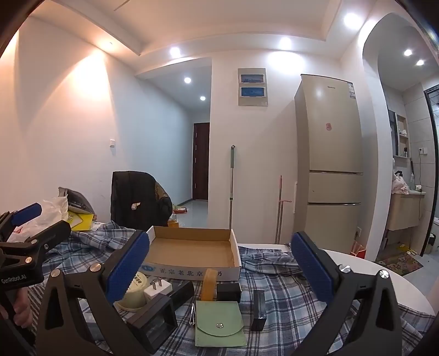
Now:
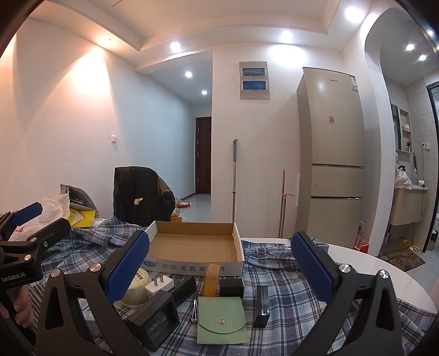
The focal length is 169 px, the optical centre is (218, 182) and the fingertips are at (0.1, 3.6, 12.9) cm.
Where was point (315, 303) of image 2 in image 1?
[312, 307]
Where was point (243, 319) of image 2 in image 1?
[240, 323]
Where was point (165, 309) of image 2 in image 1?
[163, 312]
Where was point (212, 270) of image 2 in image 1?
[209, 275]
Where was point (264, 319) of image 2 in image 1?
[260, 322]
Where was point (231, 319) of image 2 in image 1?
[228, 323]
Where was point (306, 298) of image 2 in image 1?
[302, 302]
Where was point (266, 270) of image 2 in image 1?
[263, 275]
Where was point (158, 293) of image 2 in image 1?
[157, 297]
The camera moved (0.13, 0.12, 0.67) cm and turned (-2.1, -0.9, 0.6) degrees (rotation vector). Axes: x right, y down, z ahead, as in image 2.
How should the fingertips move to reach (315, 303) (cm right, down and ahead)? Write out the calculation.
In image 1: (312, 307)
Lens distortion: too large to triangulate
Estimated depth ~ 19.6 cm
Right of the camera ~ 16.6 cm
Down from the camera ~ 20.6 cm
From the fingertips = (right, down, depth) - fingertips = (16.6, 20.6, 19.6) - (0.1, 3.6, 12.9) = (16.5, 17.0, 6.7) cm
If I closed now, would that point be between the fingertips? no
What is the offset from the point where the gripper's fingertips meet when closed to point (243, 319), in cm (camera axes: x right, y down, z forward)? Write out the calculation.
In image 1: (240, 323)
Lens distortion: too large to triangulate
Estimated depth ~ 18.4 cm
Right of the camera ~ 3.6 cm
Down from the camera ~ 20.1 cm
From the fingertips = (right, down, depth) - fingertips = (3.6, 20.1, 18.4) - (0.1, 3.6, 12.9) = (3.5, 16.5, 5.5) cm
If I closed now, would that point be between the fingertips? no
